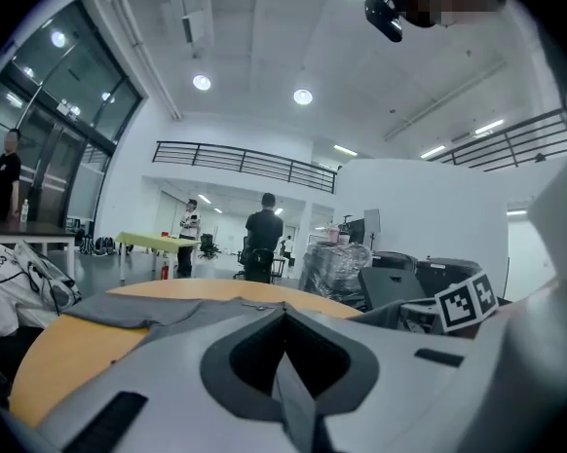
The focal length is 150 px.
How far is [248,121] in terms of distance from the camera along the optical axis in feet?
14.681

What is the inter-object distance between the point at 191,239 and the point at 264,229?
2.016 meters

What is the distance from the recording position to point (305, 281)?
145.2 centimetres

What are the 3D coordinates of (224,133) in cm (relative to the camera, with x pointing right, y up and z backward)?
(-193.2, 309.9, -429.4)

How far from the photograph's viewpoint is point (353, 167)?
3767 millimetres

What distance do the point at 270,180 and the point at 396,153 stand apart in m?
5.954

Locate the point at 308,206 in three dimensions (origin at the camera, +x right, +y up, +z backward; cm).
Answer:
(74.4, 61.7, -437.4)

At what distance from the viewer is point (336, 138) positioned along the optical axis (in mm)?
4932

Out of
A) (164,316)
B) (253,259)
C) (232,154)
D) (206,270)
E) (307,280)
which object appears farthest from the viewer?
(232,154)

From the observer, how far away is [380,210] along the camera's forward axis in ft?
8.372

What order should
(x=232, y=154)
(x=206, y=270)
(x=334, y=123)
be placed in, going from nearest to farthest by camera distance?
(x=206, y=270), (x=232, y=154), (x=334, y=123)

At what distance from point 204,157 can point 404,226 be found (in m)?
5.306

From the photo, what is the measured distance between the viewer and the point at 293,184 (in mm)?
4362

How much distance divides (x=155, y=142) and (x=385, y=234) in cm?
682.6

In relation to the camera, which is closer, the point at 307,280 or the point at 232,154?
the point at 307,280

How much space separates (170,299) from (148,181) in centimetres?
565.4

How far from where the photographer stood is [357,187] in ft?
11.292

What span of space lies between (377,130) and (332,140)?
2079mm

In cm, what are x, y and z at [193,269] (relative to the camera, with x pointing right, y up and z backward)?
(-180.2, -84.2, -259.4)

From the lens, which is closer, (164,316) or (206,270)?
(164,316)

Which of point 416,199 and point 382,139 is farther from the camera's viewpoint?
point 382,139

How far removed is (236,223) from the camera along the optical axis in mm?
7767

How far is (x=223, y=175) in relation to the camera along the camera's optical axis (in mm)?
4022
